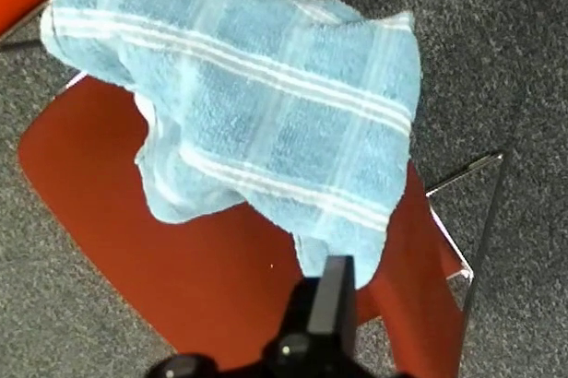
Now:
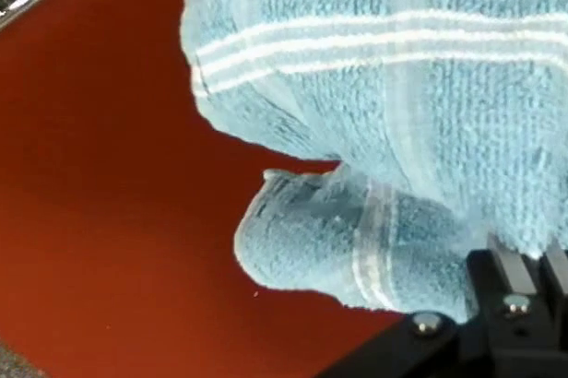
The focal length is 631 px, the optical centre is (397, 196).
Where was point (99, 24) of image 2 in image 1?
hidden
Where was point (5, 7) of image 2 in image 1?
hidden
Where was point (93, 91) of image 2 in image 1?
hidden
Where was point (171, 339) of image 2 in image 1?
[212, 291]
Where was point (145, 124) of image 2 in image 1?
hidden
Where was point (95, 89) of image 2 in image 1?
hidden
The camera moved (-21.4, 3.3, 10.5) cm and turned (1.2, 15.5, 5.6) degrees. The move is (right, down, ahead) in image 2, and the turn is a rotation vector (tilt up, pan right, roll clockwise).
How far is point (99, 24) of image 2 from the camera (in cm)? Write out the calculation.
Match in image 1: hidden, so can't triangulate
Depth: about 50.4 cm
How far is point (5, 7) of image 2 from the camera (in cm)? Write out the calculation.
Match in image 1: hidden, so can't triangulate
Depth: about 89.0 cm
